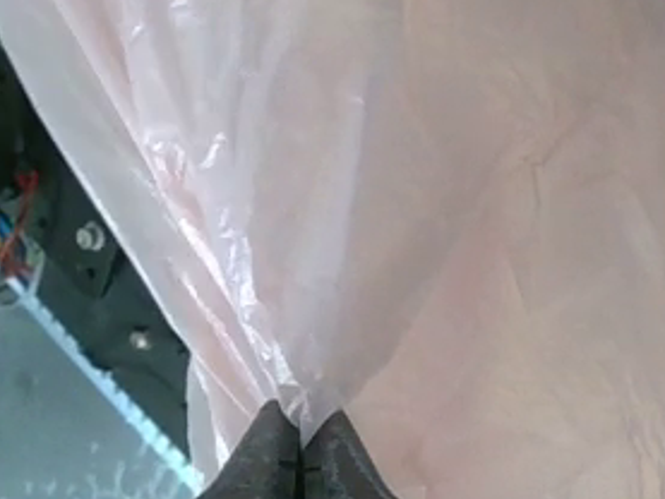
the spot at <18, 370>/the spot at <82, 197> farther from lens = spot at <18, 370>
the spot at <18, 418>/the spot at <159, 413> farther from lens = spot at <18, 418>
the spot at <15, 373> to the spot at <145, 425> dist (inches) = 4
